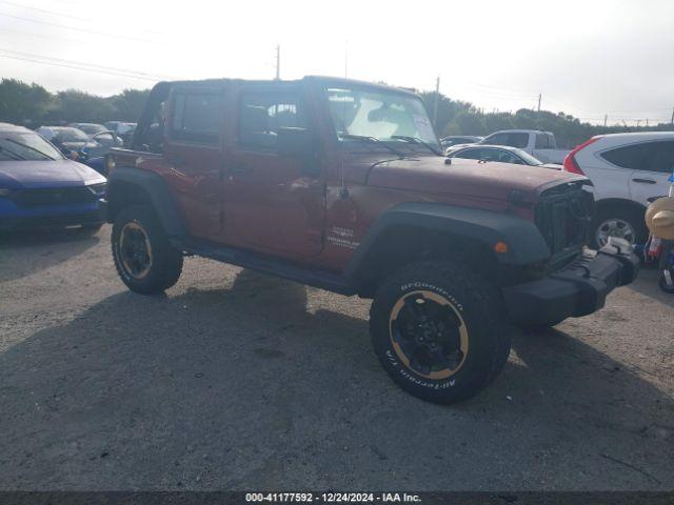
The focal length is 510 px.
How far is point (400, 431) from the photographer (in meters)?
3.01

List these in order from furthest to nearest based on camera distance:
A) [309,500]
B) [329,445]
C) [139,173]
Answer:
[139,173] → [329,445] → [309,500]

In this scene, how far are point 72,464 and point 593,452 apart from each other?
111 inches

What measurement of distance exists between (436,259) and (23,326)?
3.60m

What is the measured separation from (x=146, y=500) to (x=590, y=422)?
102 inches

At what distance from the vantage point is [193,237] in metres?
4.96

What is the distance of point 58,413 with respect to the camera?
310 cm

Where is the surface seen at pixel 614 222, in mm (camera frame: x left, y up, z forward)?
(-3819, 413, 6988)

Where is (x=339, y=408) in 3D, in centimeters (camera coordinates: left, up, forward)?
(-2, -100, 325)

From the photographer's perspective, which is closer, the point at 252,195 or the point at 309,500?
the point at 309,500

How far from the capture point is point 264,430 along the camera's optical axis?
2986 millimetres

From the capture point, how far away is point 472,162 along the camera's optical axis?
4008mm

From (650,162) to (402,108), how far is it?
4277mm

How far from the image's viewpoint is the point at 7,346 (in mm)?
4020

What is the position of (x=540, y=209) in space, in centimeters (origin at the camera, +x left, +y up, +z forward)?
(-129, 27, 321)

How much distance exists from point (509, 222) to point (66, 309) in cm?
413

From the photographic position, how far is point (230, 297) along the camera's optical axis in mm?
5371

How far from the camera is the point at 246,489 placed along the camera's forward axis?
8.18 ft

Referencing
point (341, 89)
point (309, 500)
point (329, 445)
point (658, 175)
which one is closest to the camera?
point (309, 500)

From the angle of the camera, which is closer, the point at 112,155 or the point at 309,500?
the point at 309,500

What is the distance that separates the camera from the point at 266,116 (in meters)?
4.16

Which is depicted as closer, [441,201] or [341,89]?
[441,201]

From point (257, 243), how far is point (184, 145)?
1239 millimetres
